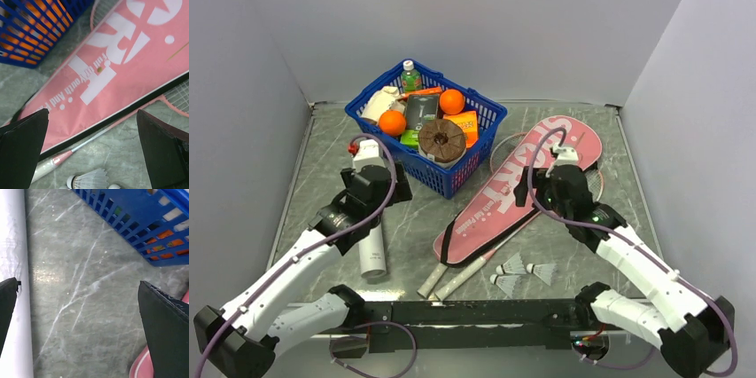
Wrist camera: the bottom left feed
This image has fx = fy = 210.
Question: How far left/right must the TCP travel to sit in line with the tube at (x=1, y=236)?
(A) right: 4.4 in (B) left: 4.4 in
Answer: B

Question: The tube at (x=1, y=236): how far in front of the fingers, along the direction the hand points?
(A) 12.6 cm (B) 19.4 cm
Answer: A

